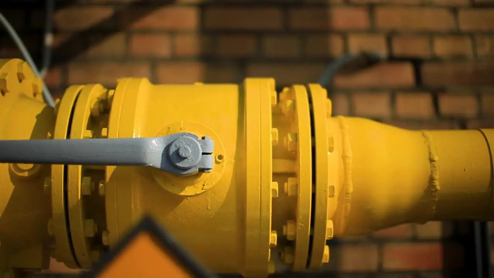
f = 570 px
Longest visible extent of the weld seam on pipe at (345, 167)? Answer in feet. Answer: roughly 0.7 feet
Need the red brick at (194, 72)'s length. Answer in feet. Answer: roughly 0.8 feet
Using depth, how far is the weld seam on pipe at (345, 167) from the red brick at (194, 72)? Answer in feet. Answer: roughly 2.7 feet
